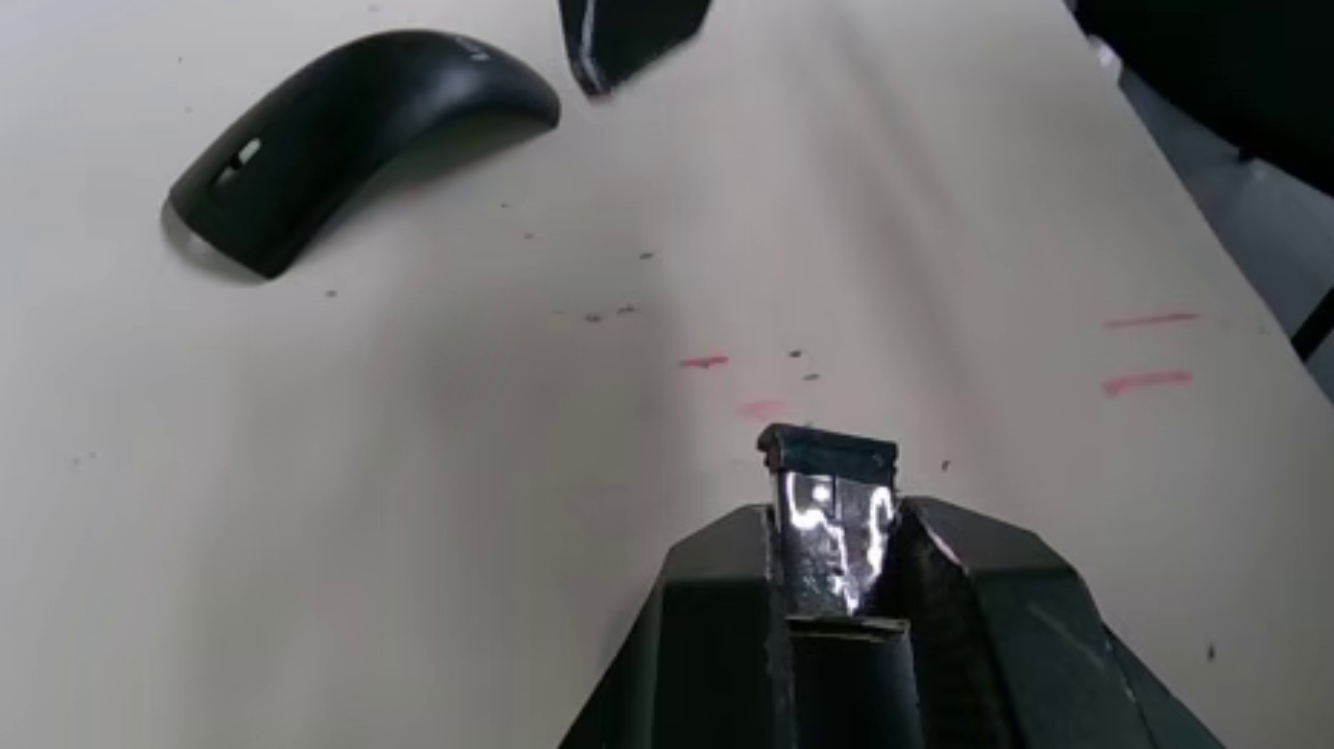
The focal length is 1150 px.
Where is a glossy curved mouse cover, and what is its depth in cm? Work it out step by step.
Pixel: (358, 139)
Edges: (186, 227), (505, 54)
Span in pixels = sqrt((505 - 186)**2 + (227 - 54)**2) = 363 px
Actual span ~ 10.4 cm
Depth = focal length * actual span / span in pixels = 1150 * 10.4 / 363 = 32.9 cm
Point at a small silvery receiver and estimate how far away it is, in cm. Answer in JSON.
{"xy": [831, 517], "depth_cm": 10.2}
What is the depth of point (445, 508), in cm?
23.6
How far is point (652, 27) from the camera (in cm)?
17.4
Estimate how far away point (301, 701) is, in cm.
20.5
